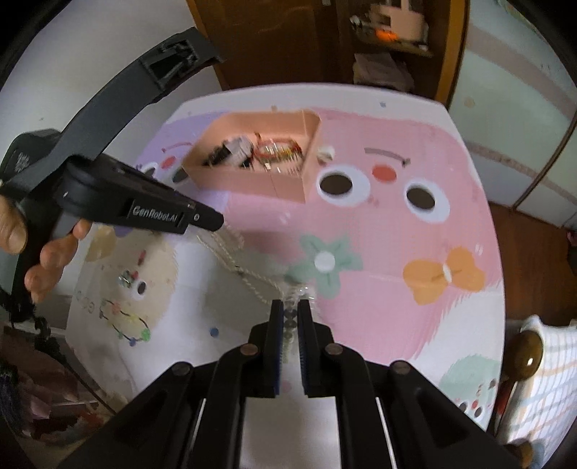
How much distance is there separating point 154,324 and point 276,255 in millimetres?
172

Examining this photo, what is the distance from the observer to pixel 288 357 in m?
0.186

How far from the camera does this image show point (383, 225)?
230mm

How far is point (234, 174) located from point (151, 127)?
3.234 feet

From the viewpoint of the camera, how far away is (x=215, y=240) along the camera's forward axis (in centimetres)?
25.4

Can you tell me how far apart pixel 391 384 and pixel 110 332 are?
1.115 feet

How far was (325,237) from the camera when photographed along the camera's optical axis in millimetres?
234

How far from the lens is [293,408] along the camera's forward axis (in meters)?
0.164

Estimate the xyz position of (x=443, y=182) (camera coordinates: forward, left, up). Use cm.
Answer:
(24.3, -21.6, 9.2)

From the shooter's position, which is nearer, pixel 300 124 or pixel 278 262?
pixel 278 262

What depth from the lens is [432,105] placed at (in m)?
0.324

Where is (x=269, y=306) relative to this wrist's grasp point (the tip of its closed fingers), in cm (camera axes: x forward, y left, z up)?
(8.2, 2.1, -2.1)

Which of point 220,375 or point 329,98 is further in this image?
point 329,98

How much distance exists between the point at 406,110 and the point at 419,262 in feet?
1.029

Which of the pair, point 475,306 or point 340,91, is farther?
point 340,91

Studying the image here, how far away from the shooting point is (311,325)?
0.097m

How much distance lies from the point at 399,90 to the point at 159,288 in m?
1.183

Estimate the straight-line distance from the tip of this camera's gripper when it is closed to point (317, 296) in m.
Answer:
0.085

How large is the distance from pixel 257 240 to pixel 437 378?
244 mm

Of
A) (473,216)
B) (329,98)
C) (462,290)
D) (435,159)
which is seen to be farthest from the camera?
(329,98)

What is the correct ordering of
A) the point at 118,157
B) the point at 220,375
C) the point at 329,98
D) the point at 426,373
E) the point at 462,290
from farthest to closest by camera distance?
the point at 118,157
the point at 329,98
the point at 462,290
the point at 426,373
the point at 220,375

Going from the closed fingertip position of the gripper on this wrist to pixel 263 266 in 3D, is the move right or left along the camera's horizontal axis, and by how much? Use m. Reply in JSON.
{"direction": "left", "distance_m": 0.028}

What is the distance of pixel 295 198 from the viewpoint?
25.4 centimetres

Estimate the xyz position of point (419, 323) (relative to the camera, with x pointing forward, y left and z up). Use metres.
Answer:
(0.180, -0.127, -0.073)

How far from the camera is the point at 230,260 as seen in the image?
0.784ft

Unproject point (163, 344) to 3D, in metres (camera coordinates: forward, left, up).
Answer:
(0.206, 0.145, -0.110)

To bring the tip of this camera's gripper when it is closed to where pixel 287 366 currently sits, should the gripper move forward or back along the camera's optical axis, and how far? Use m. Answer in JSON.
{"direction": "forward", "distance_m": 0.054}
